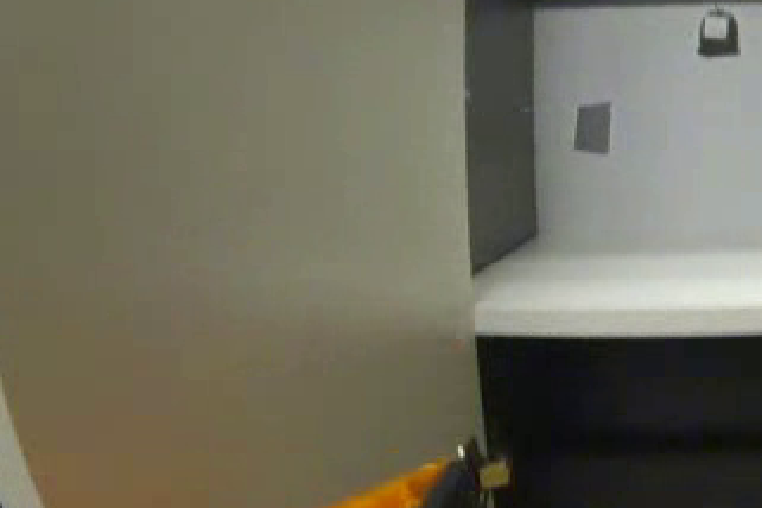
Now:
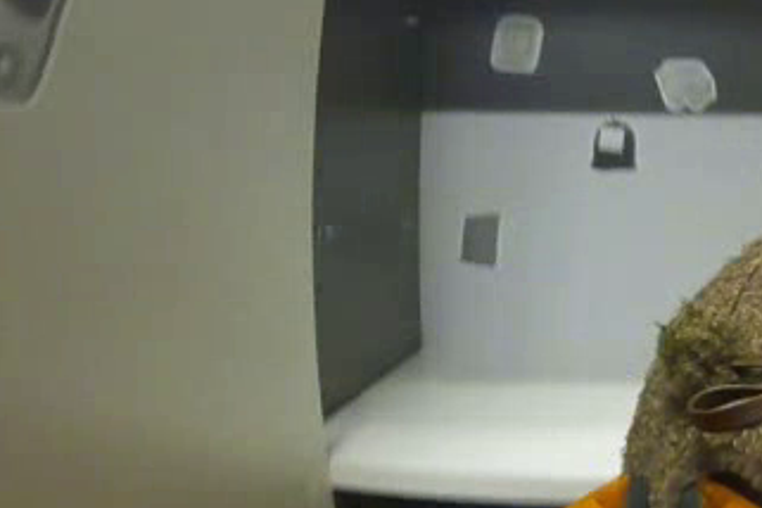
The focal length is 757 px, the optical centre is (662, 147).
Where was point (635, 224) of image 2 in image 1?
[741, 105]
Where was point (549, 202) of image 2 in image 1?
[659, 89]
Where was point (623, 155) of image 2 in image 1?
[727, 41]
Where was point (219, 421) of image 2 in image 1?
[392, 232]
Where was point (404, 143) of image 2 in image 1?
[519, 37]
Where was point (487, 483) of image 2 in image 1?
[619, 323]
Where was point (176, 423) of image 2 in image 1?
[358, 221]
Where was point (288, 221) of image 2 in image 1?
[448, 65]
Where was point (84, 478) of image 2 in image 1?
[278, 247]
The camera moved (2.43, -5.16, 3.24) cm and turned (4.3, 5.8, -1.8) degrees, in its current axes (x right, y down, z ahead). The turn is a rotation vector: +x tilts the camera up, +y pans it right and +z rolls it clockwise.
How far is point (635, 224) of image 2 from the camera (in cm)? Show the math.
Same point in image 1: (741, 105)
Lens distortion: too large to triangulate
Estimated depth ≈ 56.8 cm
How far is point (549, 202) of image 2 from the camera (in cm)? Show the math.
Same point in image 1: (659, 89)
Lens distortion: too large to triangulate
Estimated depth ≈ 56.4 cm
